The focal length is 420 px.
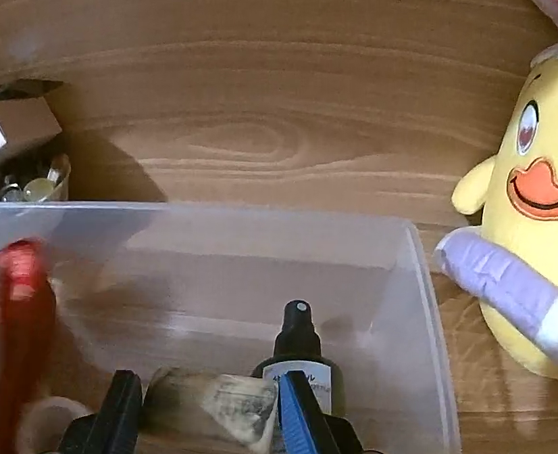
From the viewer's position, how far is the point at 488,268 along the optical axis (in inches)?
6.78

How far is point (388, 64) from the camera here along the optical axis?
0.251m

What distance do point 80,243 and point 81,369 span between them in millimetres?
71

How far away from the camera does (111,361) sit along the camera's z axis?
0.682 feet

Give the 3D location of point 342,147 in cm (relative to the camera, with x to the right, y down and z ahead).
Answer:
(4.6, -5.6, 28.9)

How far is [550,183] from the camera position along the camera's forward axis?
16.4 centimetres

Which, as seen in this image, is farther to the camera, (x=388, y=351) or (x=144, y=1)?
(x=144, y=1)

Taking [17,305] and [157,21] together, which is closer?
[17,305]

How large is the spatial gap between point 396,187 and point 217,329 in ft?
0.544

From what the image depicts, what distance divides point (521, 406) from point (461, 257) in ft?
0.304

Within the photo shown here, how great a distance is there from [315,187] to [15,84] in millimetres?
230

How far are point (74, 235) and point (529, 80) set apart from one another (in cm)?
27.3

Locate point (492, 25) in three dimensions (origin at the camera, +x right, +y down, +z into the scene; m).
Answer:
(0.143, -0.132, 0.223)

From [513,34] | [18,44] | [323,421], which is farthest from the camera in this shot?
[18,44]

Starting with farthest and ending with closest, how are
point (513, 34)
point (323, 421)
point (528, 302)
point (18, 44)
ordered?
point (18, 44) > point (513, 34) > point (528, 302) > point (323, 421)

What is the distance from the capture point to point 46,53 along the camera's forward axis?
0.844 ft

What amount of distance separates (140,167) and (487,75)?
10.37 inches

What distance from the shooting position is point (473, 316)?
0.243 meters

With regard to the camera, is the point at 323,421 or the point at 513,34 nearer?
the point at 323,421

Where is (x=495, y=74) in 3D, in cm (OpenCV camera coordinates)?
(14.8, -10.4, 24.2)

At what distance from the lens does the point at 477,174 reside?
0.270 metres

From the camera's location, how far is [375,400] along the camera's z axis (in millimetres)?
194

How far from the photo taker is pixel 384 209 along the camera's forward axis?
1.019 ft
